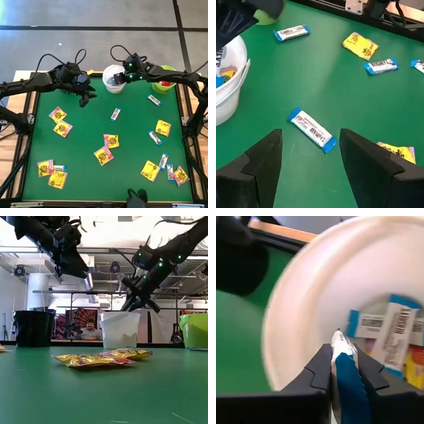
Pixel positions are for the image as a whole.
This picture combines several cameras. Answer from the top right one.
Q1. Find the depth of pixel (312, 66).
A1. 16.5 inches

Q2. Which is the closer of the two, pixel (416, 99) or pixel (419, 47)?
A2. pixel (416, 99)

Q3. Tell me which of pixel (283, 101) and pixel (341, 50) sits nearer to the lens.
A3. pixel (283, 101)

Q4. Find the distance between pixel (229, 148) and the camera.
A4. 11.0 inches

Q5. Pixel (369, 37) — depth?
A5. 20.8 inches

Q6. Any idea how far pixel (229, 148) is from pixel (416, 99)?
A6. 15.9 inches

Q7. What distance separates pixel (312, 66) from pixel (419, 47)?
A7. 13.2 inches

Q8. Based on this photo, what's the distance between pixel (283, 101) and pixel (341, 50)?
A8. 8.3 inches

